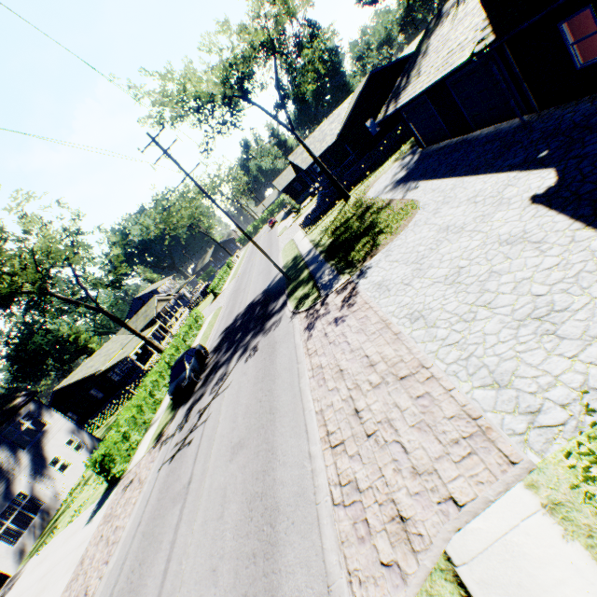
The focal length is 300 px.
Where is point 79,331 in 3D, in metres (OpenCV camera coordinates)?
(-46.63, 7.06, 63.62)

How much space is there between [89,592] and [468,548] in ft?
41.6

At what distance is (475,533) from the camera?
12.9ft

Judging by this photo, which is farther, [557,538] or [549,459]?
[549,459]

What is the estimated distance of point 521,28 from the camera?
8.80m

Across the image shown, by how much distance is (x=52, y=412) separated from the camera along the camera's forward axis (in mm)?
25328

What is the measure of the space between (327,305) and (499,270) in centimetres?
681

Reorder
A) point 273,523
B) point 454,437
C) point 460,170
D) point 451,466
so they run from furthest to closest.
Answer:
point 460,170, point 273,523, point 454,437, point 451,466

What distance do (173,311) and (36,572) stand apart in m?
55.9

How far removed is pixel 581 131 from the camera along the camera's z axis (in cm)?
893

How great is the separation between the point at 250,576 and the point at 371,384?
4631 millimetres

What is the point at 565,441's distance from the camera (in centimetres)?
401

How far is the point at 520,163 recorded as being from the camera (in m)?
10.1

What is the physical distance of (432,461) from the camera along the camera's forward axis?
5.03 metres

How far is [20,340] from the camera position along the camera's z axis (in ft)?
229

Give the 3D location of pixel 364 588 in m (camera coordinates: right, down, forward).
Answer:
(0.97, 4.29, 4.42)

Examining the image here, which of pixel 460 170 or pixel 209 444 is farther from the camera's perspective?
pixel 460 170

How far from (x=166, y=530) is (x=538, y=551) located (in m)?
10.1

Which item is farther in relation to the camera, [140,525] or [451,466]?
[140,525]

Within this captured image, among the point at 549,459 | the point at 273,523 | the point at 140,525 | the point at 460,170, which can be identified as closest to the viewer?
the point at 549,459

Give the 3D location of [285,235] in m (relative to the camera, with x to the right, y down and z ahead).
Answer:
(-1.68, -8.42, 39.91)

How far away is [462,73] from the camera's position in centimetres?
1364

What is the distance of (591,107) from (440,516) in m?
12.8
